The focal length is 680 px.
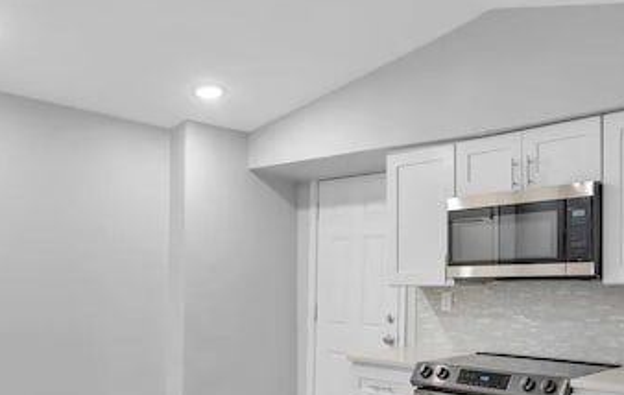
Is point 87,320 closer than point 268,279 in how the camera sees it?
Yes

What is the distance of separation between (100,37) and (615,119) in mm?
2407

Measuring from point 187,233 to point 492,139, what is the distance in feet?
6.55

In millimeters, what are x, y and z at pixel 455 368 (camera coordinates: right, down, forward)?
(650, 775, 2993)

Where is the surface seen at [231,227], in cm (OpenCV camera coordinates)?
(-54, 21, 457)

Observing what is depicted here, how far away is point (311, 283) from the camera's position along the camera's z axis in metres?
4.90

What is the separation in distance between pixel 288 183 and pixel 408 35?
174cm

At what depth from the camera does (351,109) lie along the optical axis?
3990 millimetres

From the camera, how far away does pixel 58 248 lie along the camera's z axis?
394 cm

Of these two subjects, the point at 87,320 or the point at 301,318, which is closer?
the point at 87,320

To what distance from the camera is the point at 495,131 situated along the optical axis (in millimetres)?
3361

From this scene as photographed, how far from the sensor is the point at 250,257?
466cm

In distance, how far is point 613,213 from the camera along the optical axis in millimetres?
2910

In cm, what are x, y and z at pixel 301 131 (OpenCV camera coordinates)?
(-6, -40, 430)

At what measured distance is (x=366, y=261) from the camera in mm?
4598

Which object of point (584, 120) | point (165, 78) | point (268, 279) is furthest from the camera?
point (268, 279)

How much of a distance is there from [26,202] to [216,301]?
130 centimetres

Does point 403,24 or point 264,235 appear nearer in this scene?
point 403,24

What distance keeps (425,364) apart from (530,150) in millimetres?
1131

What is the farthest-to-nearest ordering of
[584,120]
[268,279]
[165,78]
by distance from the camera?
[268,279], [165,78], [584,120]

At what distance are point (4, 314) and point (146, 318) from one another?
88cm

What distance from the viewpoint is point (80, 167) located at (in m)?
4.10

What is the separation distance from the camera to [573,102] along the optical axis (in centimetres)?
304
